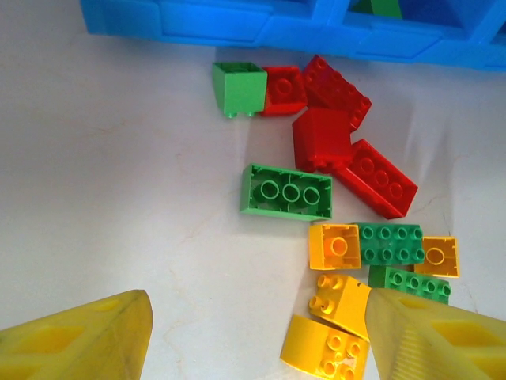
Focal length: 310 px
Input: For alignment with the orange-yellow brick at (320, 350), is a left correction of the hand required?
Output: no
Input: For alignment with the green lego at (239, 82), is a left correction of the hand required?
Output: yes
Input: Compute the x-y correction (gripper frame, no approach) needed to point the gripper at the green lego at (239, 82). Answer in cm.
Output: 1.2 cm left, then 4.6 cm up
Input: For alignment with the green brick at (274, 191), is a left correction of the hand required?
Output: no
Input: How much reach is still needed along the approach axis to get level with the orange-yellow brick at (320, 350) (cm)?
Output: roughly 6.9 cm
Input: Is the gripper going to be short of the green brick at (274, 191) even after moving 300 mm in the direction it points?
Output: no
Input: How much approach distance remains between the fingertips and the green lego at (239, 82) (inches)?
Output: roughly 6.1 in
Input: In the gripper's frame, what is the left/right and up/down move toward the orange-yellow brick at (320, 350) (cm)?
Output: 4.2 cm right, then 11.1 cm down
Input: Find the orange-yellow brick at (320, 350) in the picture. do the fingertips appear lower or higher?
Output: higher
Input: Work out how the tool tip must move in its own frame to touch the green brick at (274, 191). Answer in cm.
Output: 1.2 cm right, then 2.2 cm down, then 12.3 cm forward
